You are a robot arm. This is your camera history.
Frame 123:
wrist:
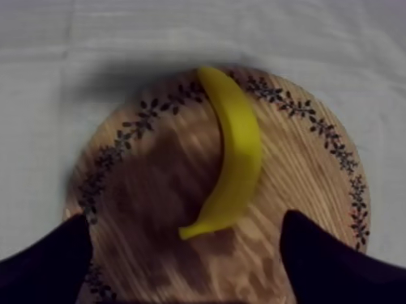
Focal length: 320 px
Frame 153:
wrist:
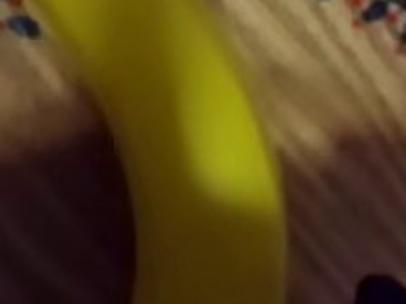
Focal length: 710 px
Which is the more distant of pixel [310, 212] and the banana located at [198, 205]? pixel [310, 212]
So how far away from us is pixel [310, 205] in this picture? approximately 0.168 metres
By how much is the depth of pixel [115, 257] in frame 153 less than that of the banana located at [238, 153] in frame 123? 0.088 metres
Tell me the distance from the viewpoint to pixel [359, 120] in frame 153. approximately 0.166 metres
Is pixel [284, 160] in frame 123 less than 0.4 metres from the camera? yes
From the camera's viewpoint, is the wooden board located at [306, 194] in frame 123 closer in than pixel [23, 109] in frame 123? no
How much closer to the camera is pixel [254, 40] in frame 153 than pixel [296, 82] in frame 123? 0.139 metres
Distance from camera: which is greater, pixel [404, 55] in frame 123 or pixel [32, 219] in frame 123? pixel [404, 55] in frame 123
